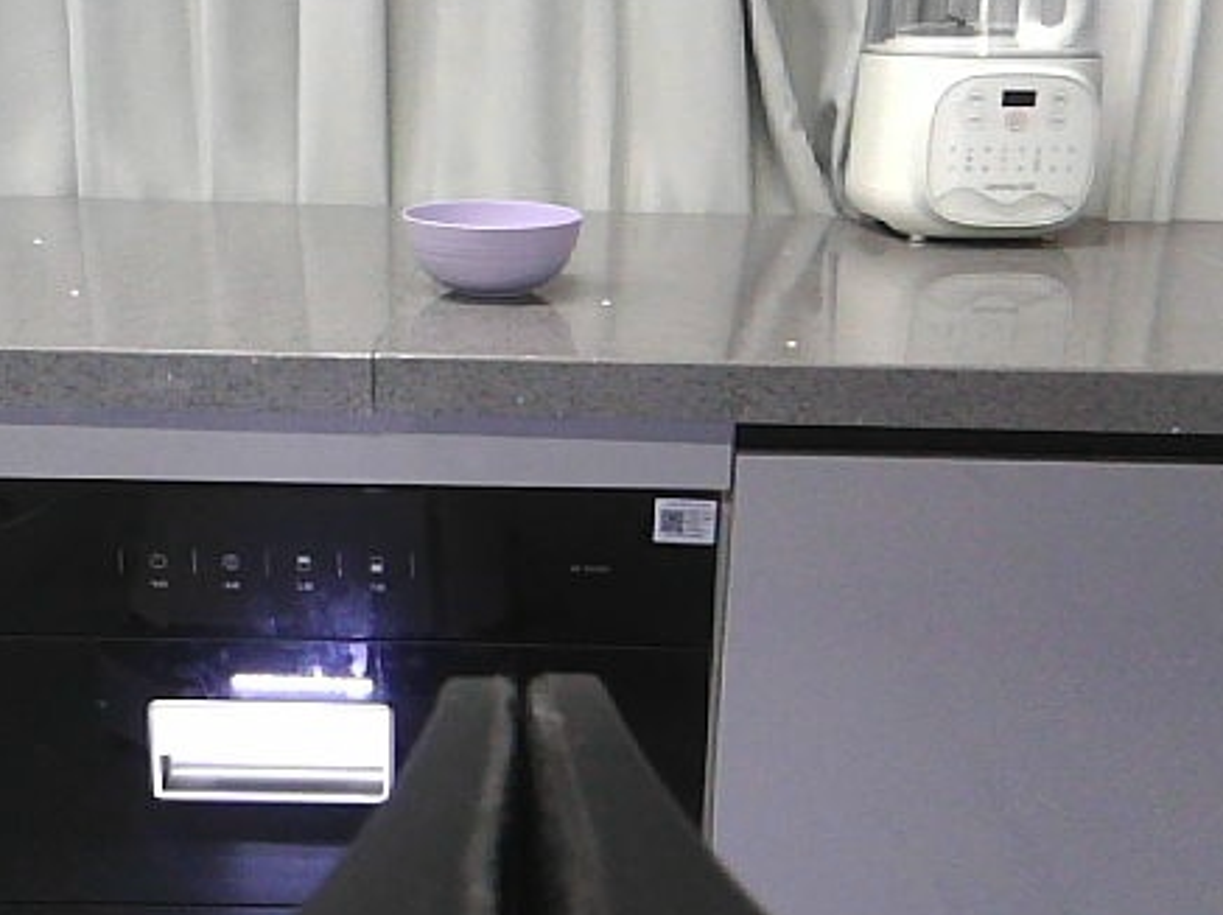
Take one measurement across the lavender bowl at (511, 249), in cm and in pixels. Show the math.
Actual span: about 11.2 cm
Opposite edges: (415, 249), (572, 249)
Span in the image = 572 - 415 = 157 px
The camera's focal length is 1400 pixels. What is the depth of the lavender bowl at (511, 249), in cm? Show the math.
Distance from the camera = focal length * actual span / span in the image = 1400 * 11.2 / 157 = 99.9 cm
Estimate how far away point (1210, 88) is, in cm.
143.3
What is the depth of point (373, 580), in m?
0.92
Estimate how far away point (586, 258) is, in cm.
118.8
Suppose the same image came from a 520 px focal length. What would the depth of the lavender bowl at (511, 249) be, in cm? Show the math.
Distance from the camera = focal length * actual span / span in the image = 520 * 11.2 / 157 = 37.1 cm
